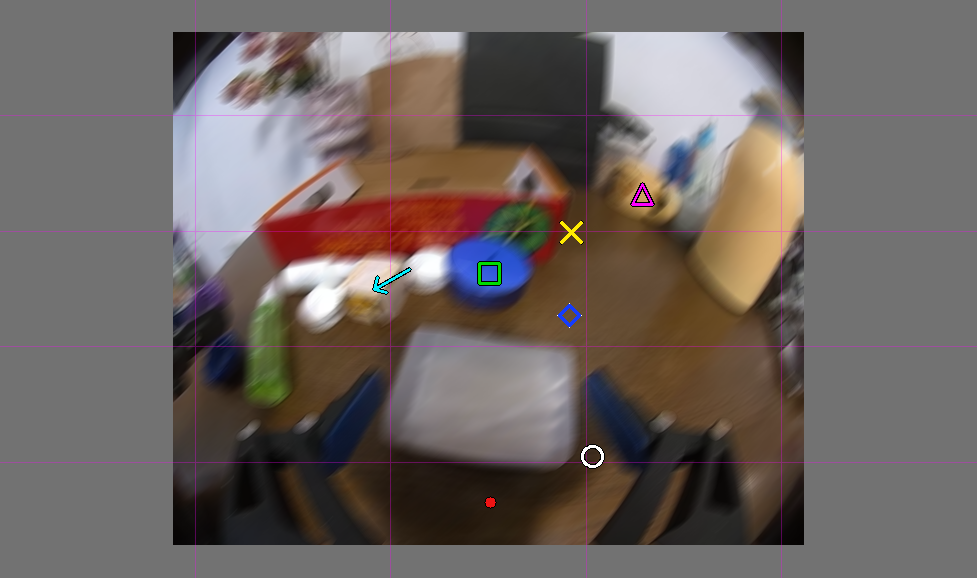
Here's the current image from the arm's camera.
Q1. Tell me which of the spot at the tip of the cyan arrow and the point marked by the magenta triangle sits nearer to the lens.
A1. the spot at the tip of the cyan arrow

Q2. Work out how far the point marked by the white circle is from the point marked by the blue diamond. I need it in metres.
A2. about 0.109 metres

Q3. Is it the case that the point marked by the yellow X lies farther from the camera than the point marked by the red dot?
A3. yes

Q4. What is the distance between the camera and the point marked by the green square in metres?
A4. about 0.172 metres

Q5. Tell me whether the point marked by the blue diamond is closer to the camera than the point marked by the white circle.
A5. no

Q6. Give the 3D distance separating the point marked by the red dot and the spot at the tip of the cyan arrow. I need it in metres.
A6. about 0.150 metres

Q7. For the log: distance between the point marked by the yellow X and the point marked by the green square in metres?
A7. about 0.160 metres

